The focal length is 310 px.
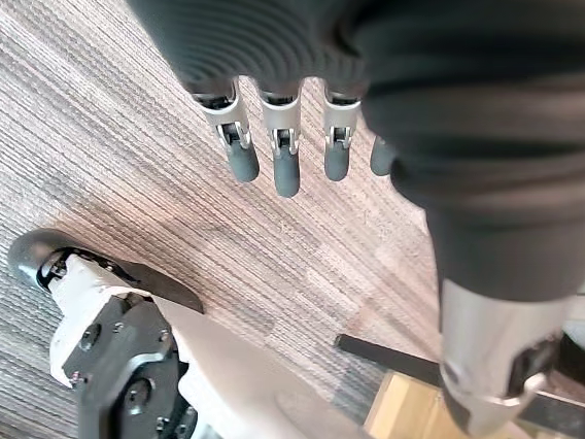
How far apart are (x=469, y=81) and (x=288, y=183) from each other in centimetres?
13.6

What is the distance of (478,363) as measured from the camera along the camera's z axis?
64 millimetres

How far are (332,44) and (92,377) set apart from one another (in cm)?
15.0

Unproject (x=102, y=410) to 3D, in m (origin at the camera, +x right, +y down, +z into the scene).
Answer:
(-0.069, 0.070, 0.113)

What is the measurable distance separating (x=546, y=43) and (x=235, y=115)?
4.63 inches

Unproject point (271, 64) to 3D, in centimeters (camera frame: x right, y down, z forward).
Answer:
(-0.5, -3.8, 8.0)

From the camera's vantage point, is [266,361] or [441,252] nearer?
[441,252]

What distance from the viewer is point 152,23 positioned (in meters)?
0.07

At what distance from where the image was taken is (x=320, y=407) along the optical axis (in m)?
0.09

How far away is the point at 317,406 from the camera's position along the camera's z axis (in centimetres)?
9.2

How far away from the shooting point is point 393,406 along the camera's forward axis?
1.126ft

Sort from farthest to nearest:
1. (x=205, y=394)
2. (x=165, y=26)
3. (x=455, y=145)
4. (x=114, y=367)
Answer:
(x=114, y=367) > (x=205, y=394) > (x=165, y=26) > (x=455, y=145)

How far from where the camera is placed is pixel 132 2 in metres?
0.06

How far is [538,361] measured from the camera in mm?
59

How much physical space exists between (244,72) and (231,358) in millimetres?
88

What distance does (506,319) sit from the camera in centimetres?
5.7

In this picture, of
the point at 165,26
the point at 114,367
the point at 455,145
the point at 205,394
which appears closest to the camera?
the point at 455,145

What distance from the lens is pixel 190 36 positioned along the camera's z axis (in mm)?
73

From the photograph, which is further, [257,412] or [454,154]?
[257,412]

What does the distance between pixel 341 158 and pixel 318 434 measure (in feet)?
0.42

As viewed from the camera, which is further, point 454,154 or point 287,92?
point 287,92

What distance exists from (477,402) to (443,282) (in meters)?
0.03

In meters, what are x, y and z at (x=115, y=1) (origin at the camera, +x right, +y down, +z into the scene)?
(-0.209, -0.258, 0.394)
